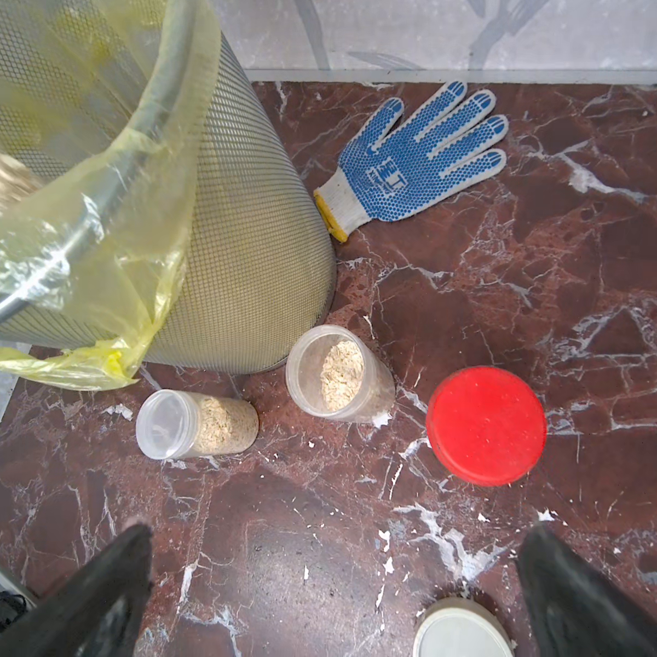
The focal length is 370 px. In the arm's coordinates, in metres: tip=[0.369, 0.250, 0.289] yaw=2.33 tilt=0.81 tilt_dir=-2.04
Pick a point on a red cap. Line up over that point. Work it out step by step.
Red cap: pixel (485, 418)
Going straight down, the gripper lands at: (434, 474)
Error right in the picture ≈ 0.045 m
Error up in the picture ≈ 0.037 m
Picture right, in the arm's axes = (cos(yaw), sin(yaw)) = (cos(2.33), sin(2.33)) = (-0.688, 0.725)
Picture up, in the arm's axes = (-sin(yaw), cos(yaw)) = (-0.725, -0.688)
Move = error right × picture right + error up × picture up = 0.045 × (-0.688, 0.725) + 0.037 × (-0.725, -0.688) = (-0.058, 0.007) m
New position = tip + move = (0.369, 0.250) + (-0.058, 0.007) = (0.311, 0.257) m
Distance to move = √((-0.058)² + 0.007²) = 0.058 m
Lined up to begin with (within 0.02 m)? 0.058 ≥ 0.02, so no
